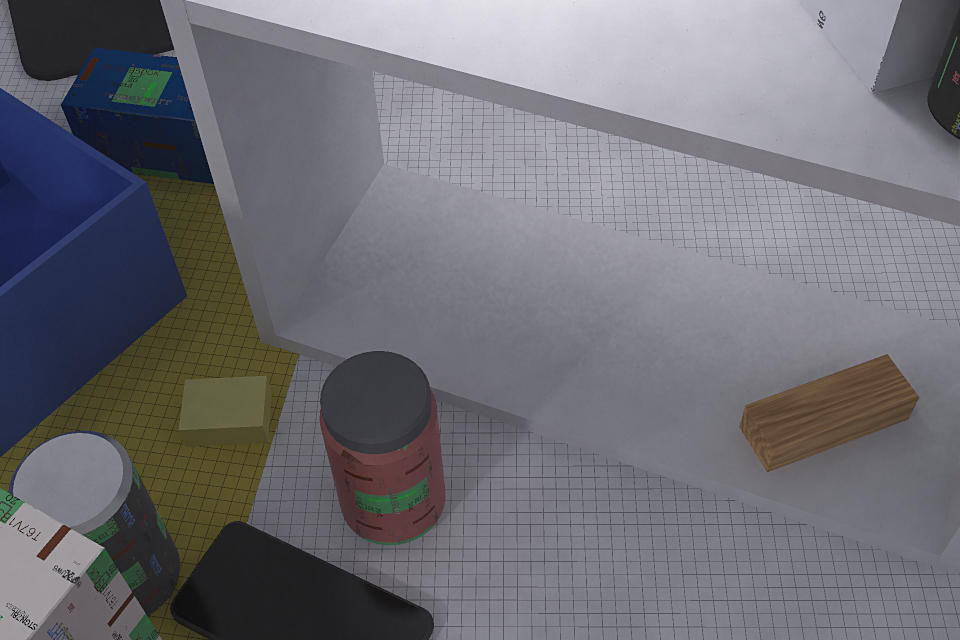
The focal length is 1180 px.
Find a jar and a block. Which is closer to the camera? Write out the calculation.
Jar: at (383, 446), depth ≈ 64.3 cm
Block: at (225, 411), depth ≈ 77.5 cm
Depths: 64.3 < 77.5
Closer to the camera: jar
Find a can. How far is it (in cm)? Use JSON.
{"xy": [103, 508], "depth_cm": 62.1}
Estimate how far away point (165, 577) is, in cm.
70.2
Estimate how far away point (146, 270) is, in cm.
80.9
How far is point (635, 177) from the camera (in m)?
0.921
